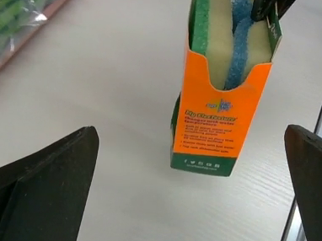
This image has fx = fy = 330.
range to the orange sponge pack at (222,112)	8 inches
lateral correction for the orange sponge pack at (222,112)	Right
